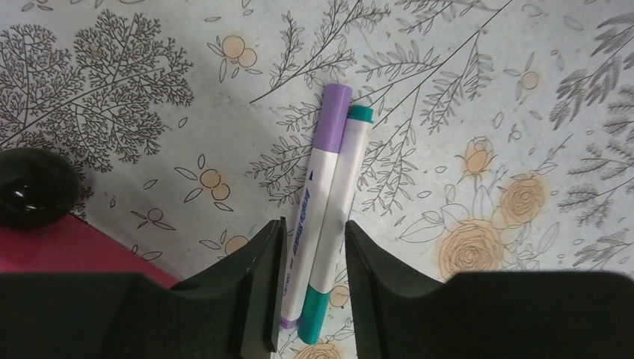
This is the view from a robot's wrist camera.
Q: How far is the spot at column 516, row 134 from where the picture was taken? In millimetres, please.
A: approximately 171 mm
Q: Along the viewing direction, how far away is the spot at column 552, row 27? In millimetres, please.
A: approximately 162 mm
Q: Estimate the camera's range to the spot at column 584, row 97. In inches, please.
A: approximately 6.8 in
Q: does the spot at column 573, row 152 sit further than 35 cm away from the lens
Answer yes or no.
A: no
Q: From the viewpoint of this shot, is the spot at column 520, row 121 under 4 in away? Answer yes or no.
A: no
